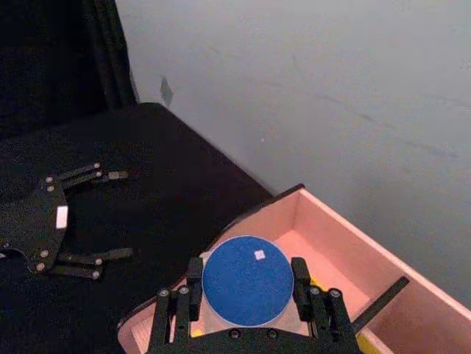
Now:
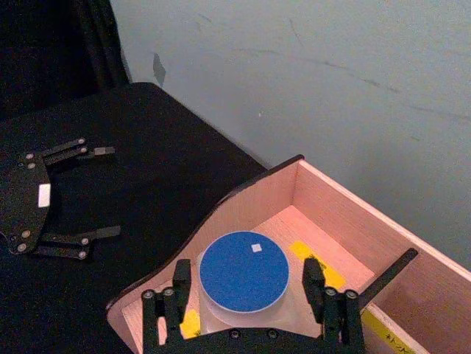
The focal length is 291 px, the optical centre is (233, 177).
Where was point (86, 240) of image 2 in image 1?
[100, 260]
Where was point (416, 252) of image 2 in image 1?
[408, 280]
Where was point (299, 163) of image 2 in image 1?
[300, 192]
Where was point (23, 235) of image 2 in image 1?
[42, 255]
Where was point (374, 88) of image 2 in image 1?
[371, 123]
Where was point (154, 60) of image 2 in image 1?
[162, 82]
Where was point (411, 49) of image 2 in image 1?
[403, 91]
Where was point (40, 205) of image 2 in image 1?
[57, 226]
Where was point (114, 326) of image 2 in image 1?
[123, 343]
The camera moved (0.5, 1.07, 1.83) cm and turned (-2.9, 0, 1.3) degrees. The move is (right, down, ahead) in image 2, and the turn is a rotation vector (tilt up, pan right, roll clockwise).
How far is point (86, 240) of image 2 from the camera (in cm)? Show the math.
In image 1: (100, 260)
Lens distortion: small
With the camera's turn undone = (100, 260) rotated by (2.9, 0, -1.3) degrees = (103, 247)
Disparity in x = 103 − 86 = 17 px
Pixels from centre = 103 − 233 = -130 px
Depth = (focal length × move right − pixels from centre × move ahead) / disparity = (291 × 0.5 − (-130) × 1.83) / 17 = (145.5 − (-237.9)) / 17 = 383.4 / 17 = 22.6 cm
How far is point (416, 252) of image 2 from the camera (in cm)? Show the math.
In image 1: (408, 280)
Lens distortion: small
With the camera's turn undone = (408, 280) rotated by (2.9, 0, -1.3) degrees = (407, 260)
Disparity in x = 407 − 416 = -9 px, too small to triangulate
Depth ≈ 18.2 cm
